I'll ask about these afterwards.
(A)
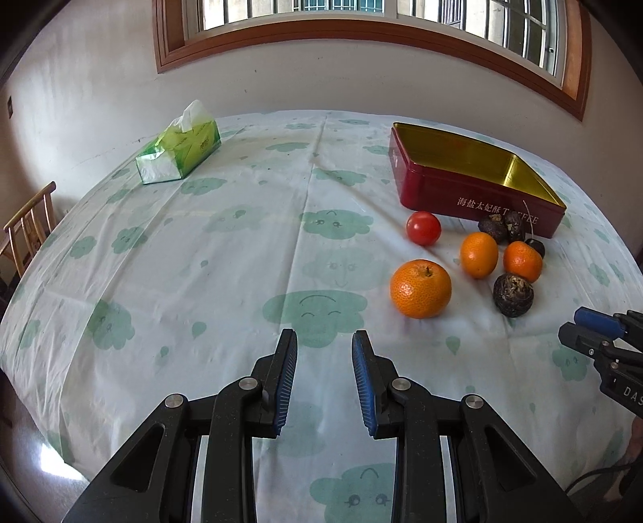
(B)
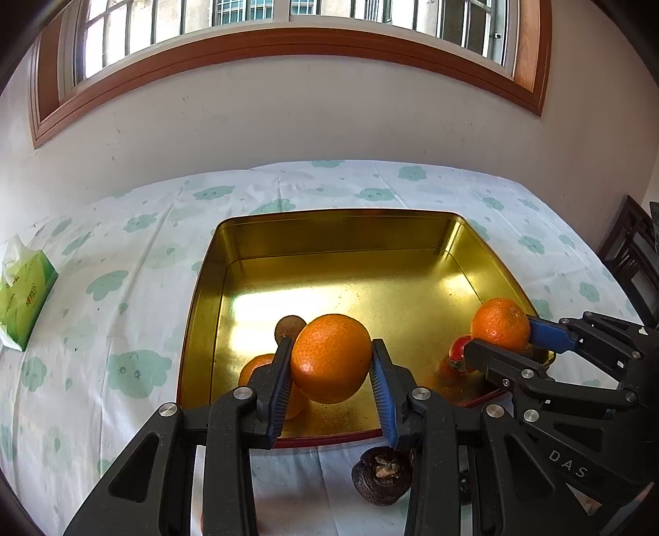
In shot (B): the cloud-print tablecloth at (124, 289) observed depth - 8 in
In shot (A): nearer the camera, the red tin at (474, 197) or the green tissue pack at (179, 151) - The red tin
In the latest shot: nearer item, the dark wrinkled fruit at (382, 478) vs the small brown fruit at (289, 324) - The dark wrinkled fruit
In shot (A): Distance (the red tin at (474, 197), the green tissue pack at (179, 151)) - 15 in
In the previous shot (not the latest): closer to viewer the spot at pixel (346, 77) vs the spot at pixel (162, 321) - The spot at pixel (162, 321)
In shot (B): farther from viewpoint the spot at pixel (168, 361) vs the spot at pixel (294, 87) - The spot at pixel (294, 87)
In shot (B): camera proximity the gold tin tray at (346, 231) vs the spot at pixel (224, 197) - The gold tin tray at (346, 231)
